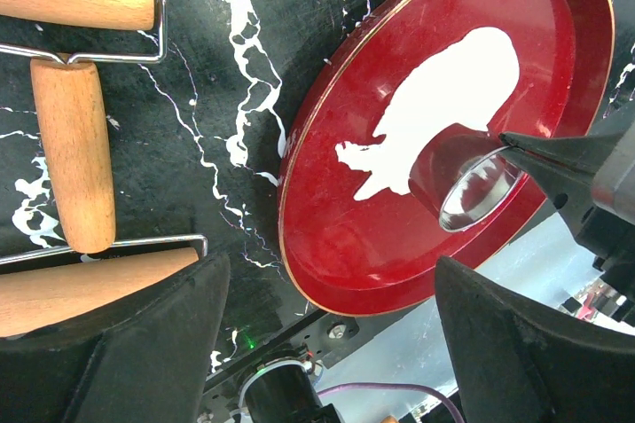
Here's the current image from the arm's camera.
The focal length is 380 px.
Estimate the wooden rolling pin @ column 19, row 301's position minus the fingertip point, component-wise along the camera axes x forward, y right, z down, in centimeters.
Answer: (3.3, -15.0, 2.3)
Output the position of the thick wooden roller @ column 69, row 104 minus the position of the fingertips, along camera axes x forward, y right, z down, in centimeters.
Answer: (-0.5, -9.9, -6.1)
